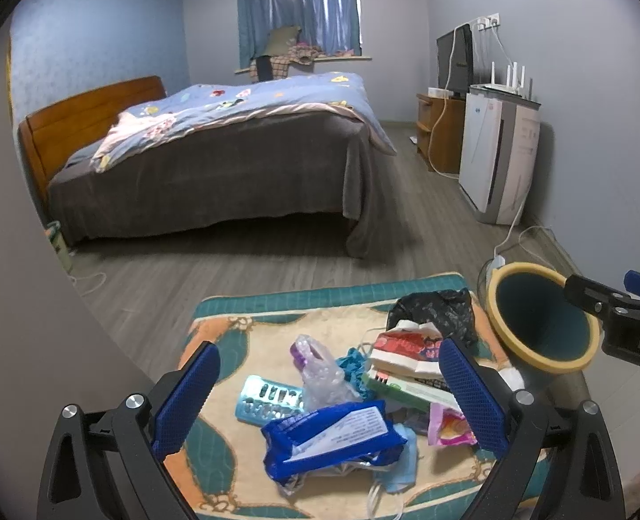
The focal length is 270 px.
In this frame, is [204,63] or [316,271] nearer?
[316,271]

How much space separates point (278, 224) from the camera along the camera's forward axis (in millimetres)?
1153

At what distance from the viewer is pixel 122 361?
1.030 feet

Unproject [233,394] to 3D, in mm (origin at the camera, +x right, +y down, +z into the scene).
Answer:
(-124, 189, 341)

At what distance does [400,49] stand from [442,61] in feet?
4.649

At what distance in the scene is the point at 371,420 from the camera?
0.238 m

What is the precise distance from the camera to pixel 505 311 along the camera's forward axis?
0.495 meters

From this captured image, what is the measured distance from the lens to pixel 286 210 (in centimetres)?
92.9

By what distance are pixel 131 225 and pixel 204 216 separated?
0.468 m

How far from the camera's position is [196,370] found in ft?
0.290

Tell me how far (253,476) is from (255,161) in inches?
33.85

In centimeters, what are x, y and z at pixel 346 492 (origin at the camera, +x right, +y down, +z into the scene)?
(2.7, 26.0, 22.2)

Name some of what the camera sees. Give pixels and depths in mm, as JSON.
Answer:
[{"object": "cushion", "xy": [224, 461], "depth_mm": 258}, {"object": "mask", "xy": [397, 465], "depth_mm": 229}]

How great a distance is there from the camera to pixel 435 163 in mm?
1553

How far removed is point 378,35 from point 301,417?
11.309ft

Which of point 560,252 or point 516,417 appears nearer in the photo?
point 516,417

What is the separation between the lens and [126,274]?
38.59 inches

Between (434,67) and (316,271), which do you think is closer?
(316,271)
